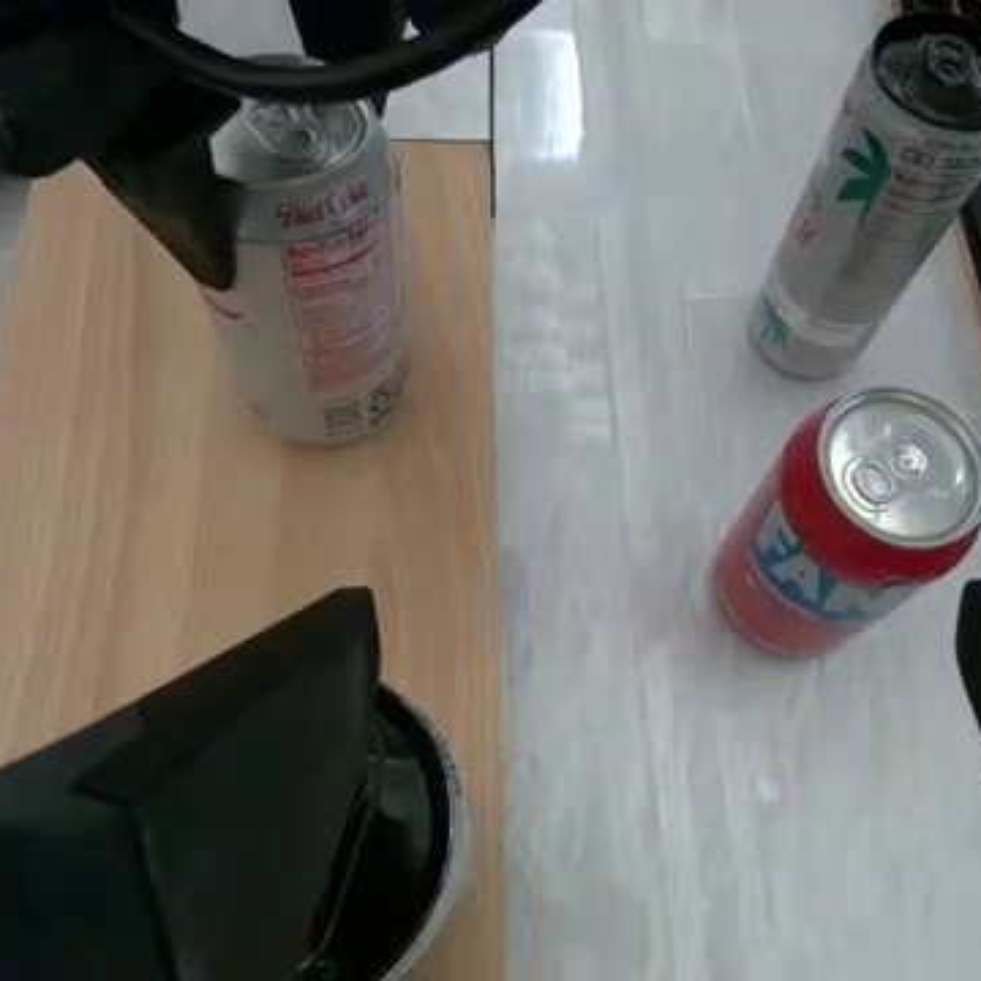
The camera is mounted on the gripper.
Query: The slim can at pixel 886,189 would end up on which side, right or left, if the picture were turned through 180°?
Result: left
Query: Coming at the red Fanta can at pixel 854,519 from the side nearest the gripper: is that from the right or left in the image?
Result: left
